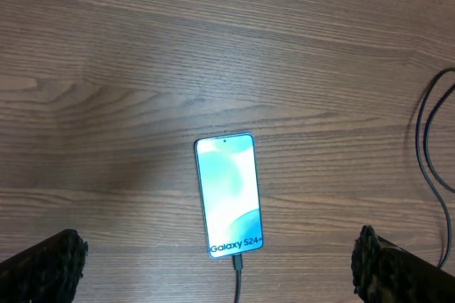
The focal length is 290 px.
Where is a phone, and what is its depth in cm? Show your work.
Position in the image: (224, 152)
Edges: (223, 137), (237, 253)
Size in the image = sqrt((237 - 223)^2 + (253 - 137)^2) = 117 px
Actual size ≈ 15.7 cm
Depth = focal length * actual size / size in the image = 290 * 15.7 / 117 = 38.9 cm
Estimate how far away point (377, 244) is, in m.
0.09
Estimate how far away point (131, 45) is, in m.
0.33
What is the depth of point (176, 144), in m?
0.35
